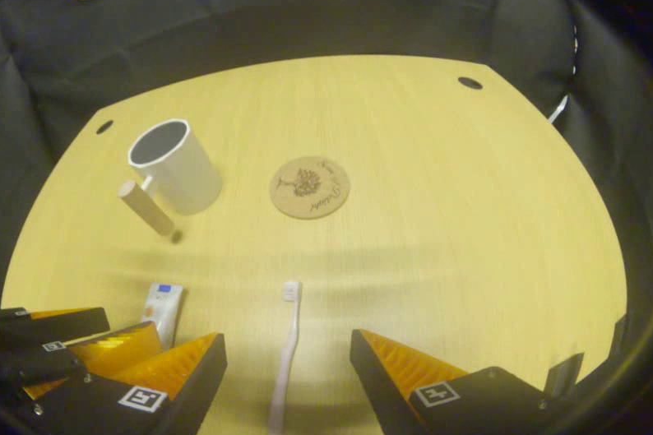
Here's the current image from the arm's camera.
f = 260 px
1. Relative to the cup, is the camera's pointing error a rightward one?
yes
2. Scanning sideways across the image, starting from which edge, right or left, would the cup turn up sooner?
left
